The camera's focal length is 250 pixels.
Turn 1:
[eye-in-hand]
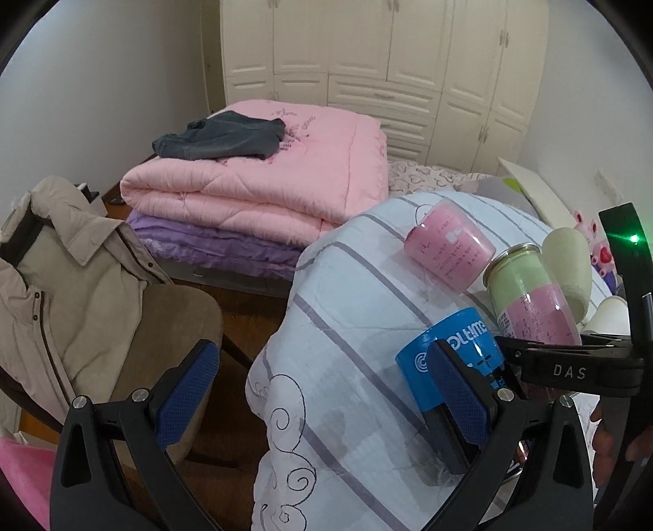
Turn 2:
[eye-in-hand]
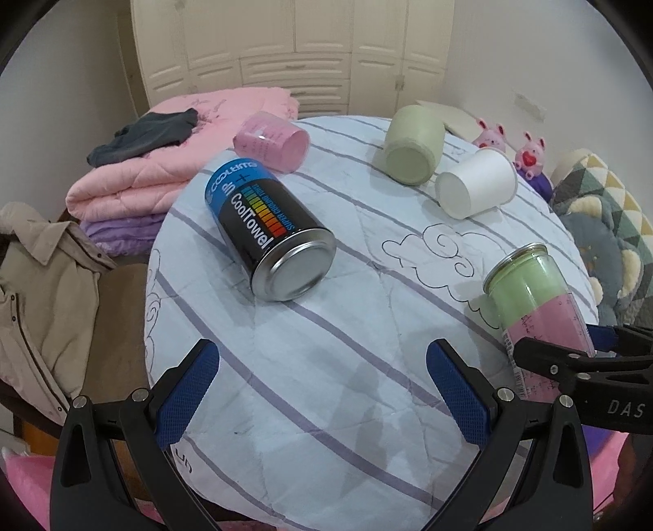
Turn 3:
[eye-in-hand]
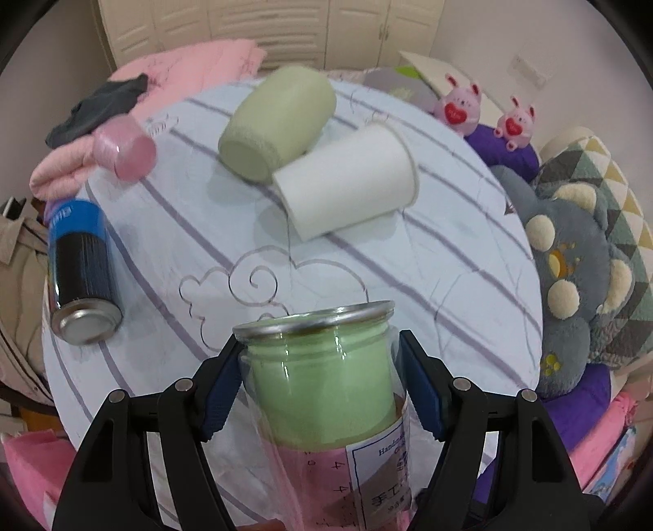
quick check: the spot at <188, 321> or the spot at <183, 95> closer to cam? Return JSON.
{"result": "spot at <188, 321>"}
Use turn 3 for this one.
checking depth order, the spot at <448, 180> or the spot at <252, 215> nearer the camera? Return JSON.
{"result": "spot at <252, 215>"}
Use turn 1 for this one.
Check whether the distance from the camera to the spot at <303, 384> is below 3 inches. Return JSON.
{"result": false}
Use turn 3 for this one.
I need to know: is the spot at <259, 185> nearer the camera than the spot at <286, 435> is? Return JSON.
{"result": false}
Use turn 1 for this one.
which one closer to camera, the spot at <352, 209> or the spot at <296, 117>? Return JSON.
{"result": "spot at <352, 209>"}
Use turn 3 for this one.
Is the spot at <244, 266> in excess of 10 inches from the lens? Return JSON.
{"result": false}
